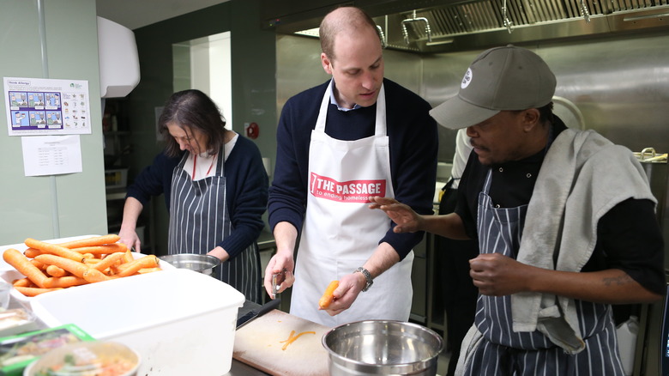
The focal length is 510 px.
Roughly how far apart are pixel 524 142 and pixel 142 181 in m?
2.01

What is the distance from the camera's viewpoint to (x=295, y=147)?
1927 millimetres

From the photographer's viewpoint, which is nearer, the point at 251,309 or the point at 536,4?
the point at 251,309

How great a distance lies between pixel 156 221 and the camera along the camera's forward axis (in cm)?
526

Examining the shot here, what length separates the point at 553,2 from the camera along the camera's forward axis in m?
3.23

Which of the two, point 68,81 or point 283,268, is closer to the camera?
point 283,268

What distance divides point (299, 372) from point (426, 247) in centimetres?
225

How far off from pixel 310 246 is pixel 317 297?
19cm

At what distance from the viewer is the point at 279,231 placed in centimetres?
182

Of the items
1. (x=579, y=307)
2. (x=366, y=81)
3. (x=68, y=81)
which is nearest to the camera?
(x=579, y=307)

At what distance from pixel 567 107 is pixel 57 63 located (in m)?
3.04

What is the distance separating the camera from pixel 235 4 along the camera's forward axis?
4043mm

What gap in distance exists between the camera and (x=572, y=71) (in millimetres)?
3445

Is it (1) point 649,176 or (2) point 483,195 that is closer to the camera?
(2) point 483,195

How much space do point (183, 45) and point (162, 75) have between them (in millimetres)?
402

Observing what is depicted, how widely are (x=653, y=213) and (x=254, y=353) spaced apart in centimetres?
106

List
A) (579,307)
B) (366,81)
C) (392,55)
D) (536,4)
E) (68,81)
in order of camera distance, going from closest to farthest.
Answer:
(579,307) → (366,81) → (68,81) → (536,4) → (392,55)

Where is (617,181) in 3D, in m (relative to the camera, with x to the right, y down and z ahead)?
(0.65, -0.01, 1.18)

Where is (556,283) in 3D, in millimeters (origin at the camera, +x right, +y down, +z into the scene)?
(532, 229, 1234)

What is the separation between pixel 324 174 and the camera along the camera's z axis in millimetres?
1866

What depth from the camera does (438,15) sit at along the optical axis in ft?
12.3

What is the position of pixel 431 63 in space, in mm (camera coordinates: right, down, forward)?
(790, -1005, 4176)

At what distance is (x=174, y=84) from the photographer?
4.80 meters
